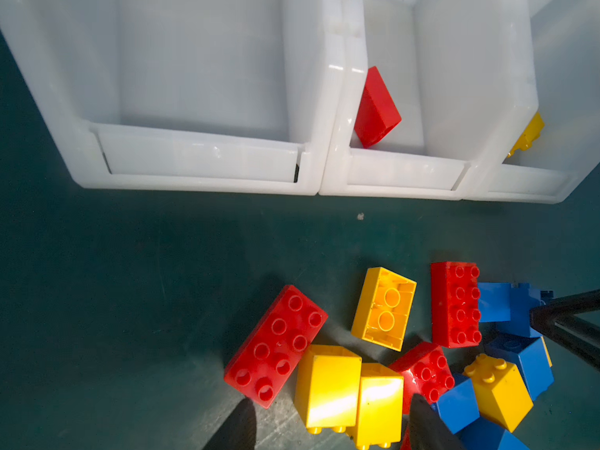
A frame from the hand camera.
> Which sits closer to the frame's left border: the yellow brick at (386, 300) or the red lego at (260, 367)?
the red lego
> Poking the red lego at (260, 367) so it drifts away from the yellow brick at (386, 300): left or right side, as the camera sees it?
right
